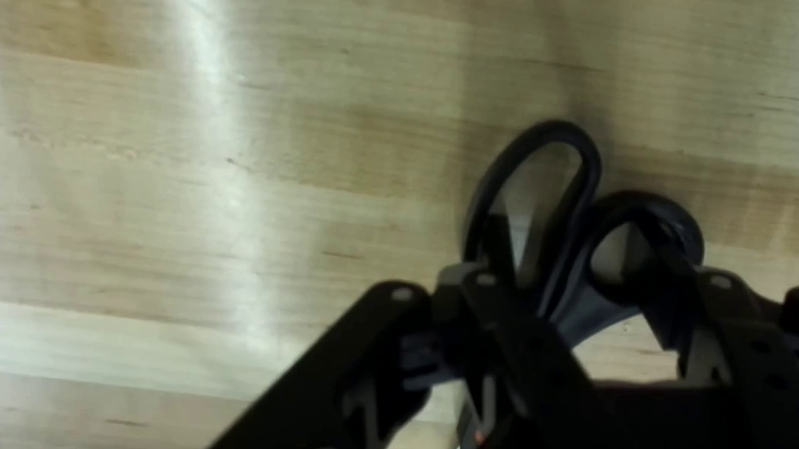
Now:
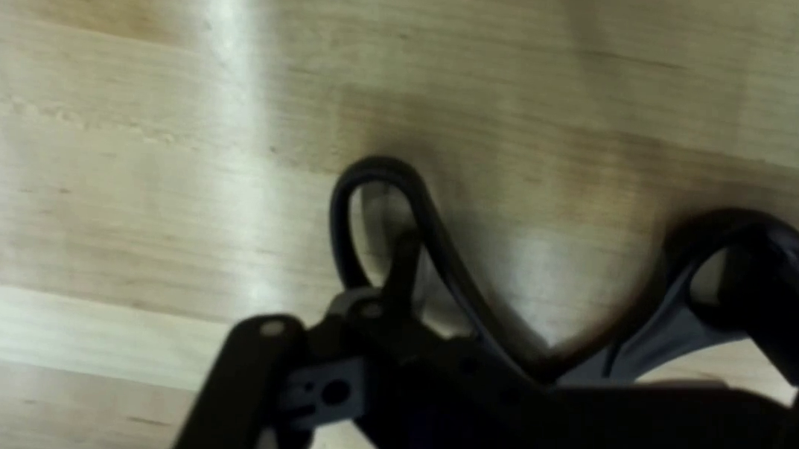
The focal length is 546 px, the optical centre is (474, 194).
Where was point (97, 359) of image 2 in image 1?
[74, 365]
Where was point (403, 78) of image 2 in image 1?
[347, 90]
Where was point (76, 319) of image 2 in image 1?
[51, 328]
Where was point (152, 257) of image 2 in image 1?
[121, 266]
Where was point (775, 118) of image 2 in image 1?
[690, 113]
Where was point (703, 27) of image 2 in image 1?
[618, 33]
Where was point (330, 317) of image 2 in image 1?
on the gripper
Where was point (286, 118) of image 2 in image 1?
[241, 130]
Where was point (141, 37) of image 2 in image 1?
[100, 61]
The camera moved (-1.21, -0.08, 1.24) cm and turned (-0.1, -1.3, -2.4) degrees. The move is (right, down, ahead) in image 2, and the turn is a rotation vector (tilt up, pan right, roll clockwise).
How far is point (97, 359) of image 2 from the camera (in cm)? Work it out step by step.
Match in image 1: (74, 365)
Lens distortion: small
With the camera's turn undone = (74, 365) rotated by (0.1, 1.3, 2.4) degrees = (86, 345)
Parallax in y = 345 - 359 = -14 px
Pixels from centre = 345 - 194 = 151 px
Depth = (focal length * move down - pixels from centre * move ahead) / parallax = (546 * (-0.08) - 151 * 1.24) / (-14) = (-43.68 - 187.24) / (-14) = -230.92 / (-14) = 16.5 cm
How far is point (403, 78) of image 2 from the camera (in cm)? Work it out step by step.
Match in image 1: (347, 90)
Lens distortion: small
With the camera's turn undone = (347, 90) rotated by (0.1, 1.3, 2.4) degrees = (364, 85)
Parallax in x = 364 - 403 = -39 px
Pixels from centre = 364 - 474 = -110 px
Depth = (focal length * move right - pixels from centre * move ahead) / parallax = (546 * (-1.21) - (-110) * 1.24) / (-39) = (-660.66 - (-136.4)) / (-39) = -524.26 / (-39) = 13.4 cm
